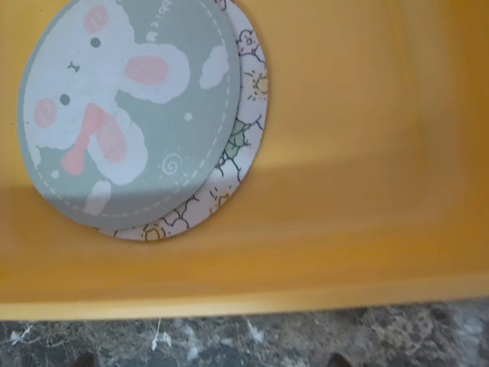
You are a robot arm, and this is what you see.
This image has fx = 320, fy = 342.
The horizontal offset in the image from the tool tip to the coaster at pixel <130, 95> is 5.9 cm to the left.
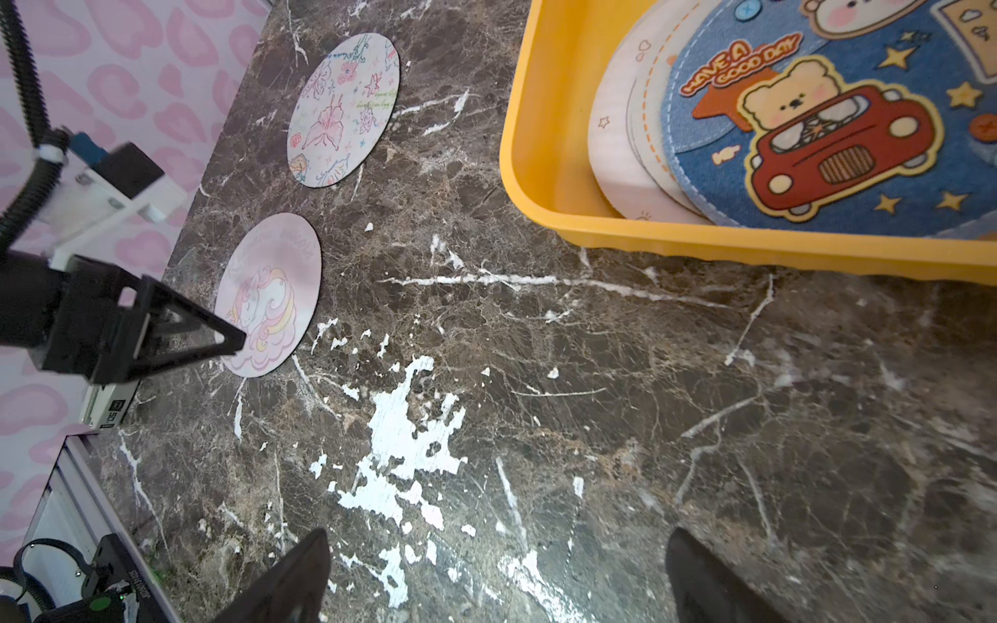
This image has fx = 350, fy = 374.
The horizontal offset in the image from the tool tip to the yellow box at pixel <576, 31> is 5.5 cm to the right.
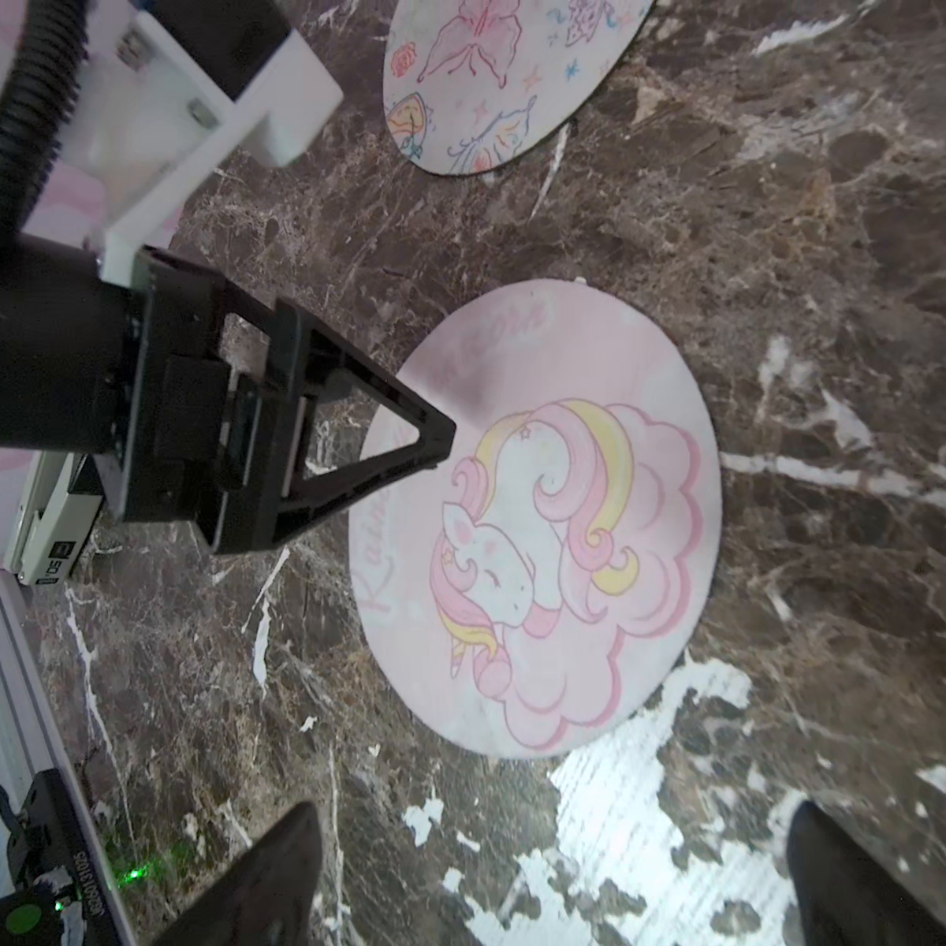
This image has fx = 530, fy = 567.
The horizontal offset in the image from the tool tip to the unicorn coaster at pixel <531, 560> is 1.2 cm to the left.
